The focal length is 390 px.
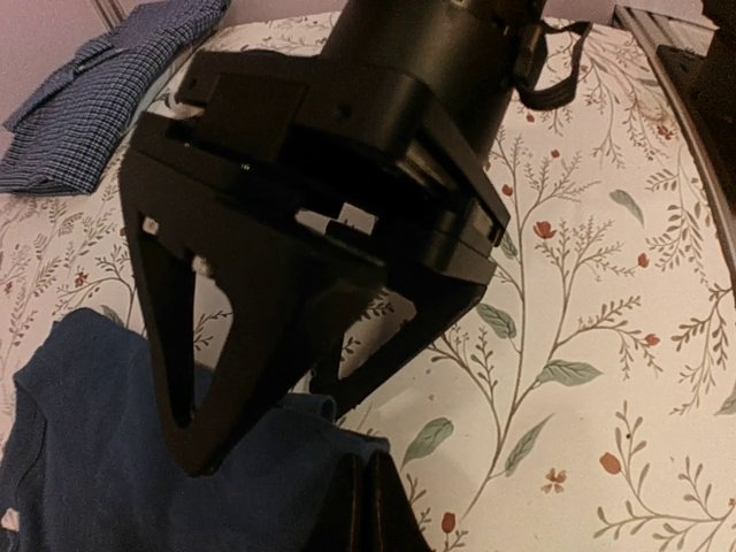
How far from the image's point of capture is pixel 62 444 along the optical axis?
15.0 cm

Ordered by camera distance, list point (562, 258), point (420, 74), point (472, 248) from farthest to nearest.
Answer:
point (562, 258) → point (472, 248) → point (420, 74)

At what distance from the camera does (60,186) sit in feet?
0.93

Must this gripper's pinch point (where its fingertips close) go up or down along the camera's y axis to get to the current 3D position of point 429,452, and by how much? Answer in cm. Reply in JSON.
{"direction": "down", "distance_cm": 2.1}

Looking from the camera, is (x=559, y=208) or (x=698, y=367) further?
(x=559, y=208)

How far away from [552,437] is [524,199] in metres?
0.12

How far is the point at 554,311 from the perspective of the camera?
165mm

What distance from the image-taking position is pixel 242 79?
6.7 cm

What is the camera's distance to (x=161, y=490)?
0.14 m

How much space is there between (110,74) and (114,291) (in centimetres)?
23.9

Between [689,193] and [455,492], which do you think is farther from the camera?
[689,193]

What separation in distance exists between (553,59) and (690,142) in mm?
132

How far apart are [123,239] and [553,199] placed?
279mm

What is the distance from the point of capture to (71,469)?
0.473 ft

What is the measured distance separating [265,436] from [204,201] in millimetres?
108

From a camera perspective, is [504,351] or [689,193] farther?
[689,193]

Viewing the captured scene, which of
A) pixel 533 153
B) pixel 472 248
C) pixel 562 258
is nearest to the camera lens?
pixel 472 248

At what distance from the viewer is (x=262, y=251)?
57 millimetres

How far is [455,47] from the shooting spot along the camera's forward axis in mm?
78

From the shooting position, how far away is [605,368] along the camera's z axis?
0.15 meters

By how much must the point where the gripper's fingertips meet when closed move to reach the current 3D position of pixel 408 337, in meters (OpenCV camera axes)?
(0.016, -0.028, 0.045)

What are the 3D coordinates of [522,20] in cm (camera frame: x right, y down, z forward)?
(4.2, -6.7, 8.4)

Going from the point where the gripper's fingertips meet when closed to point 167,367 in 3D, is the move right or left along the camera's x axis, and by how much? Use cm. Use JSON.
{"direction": "left", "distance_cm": 4.9}

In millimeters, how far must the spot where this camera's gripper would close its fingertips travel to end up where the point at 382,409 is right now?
63

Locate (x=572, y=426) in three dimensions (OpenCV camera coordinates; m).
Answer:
(0.085, 0.064, 0.137)

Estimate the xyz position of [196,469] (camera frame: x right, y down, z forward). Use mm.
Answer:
(-45, 53, 88)

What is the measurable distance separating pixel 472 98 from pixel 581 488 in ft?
0.48
